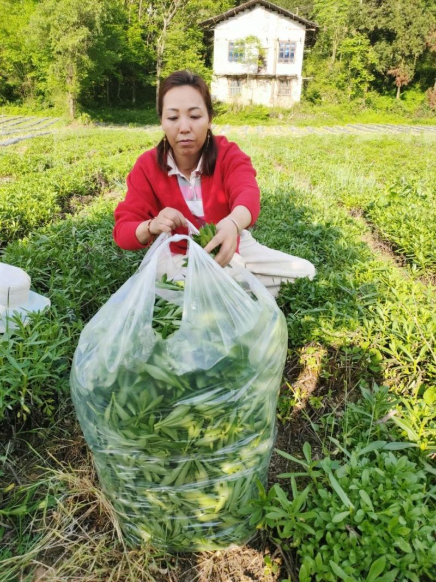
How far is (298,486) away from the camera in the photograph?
1573 mm

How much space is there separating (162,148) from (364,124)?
2759cm

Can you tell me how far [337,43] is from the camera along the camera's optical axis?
32.8m

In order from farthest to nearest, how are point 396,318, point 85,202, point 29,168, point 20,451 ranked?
point 29,168 → point 85,202 → point 396,318 → point 20,451

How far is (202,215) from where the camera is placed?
2.24 m

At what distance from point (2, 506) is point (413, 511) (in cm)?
149

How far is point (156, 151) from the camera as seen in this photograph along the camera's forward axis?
218 cm

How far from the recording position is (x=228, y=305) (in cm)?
128

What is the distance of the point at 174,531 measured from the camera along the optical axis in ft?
4.37

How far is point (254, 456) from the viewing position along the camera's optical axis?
1.33 meters

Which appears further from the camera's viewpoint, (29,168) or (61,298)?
(29,168)

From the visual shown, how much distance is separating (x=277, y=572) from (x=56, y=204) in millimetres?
5349

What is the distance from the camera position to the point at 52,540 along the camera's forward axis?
57.1 inches

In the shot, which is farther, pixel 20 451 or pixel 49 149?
pixel 49 149

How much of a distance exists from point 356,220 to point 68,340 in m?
3.83

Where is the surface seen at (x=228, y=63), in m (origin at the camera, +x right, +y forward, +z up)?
(0.73, 28.78, 16.35)

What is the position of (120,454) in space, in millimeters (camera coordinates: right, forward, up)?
(-297, 1213, -496)

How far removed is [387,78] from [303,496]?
37.3 metres

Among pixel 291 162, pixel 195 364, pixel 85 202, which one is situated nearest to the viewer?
pixel 195 364

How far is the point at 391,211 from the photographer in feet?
15.6

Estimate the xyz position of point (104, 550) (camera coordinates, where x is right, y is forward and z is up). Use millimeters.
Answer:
(-398, 1402, -909)

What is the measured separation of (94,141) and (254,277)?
13.0 m

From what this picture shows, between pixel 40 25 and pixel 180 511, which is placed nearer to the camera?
pixel 180 511
